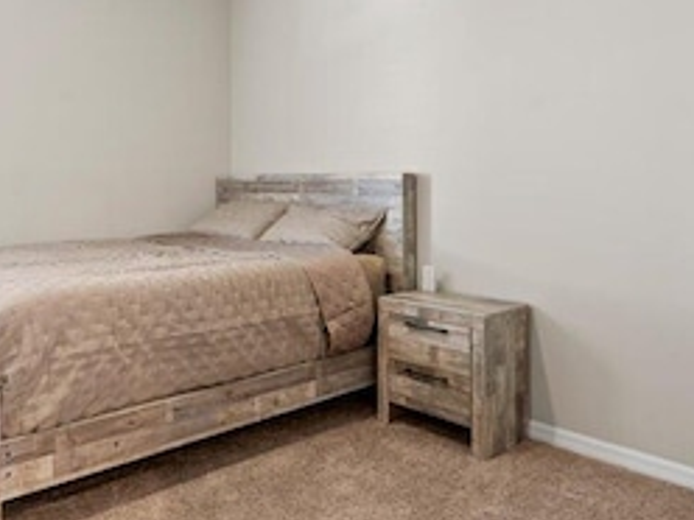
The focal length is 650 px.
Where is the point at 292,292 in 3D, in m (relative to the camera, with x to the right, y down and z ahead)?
(-0.27, 0.13, 2.84)

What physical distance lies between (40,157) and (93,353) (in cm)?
189

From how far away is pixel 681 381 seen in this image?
2716 millimetres

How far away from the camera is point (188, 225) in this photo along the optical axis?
4.40 metres

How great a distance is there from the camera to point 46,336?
1.98m

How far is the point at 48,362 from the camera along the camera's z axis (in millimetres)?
1996

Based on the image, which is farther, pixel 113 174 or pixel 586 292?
pixel 113 174

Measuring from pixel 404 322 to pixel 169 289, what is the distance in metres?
1.15

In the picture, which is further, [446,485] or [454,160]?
[454,160]

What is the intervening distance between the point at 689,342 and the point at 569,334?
442 millimetres

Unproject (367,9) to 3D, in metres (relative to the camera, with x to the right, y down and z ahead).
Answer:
(0.07, -1.41, 3.58)

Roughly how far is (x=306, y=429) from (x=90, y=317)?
1.30m

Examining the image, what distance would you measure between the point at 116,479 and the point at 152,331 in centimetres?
64

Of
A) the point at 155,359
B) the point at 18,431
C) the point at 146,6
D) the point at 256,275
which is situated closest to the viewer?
the point at 18,431

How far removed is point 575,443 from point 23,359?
2250 mm

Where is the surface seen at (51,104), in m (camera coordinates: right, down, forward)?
(-1.75, -0.91, 3.49)

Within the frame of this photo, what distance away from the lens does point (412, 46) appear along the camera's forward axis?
3.40 meters

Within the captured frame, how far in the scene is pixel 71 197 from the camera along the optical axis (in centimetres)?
367

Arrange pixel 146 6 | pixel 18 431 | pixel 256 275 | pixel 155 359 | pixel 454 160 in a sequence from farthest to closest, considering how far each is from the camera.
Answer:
pixel 146 6
pixel 454 160
pixel 256 275
pixel 155 359
pixel 18 431

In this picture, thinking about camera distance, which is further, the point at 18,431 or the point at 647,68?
the point at 647,68

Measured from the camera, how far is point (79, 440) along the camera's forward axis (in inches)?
83.0

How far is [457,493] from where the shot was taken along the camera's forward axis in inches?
100

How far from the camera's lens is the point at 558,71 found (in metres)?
2.92
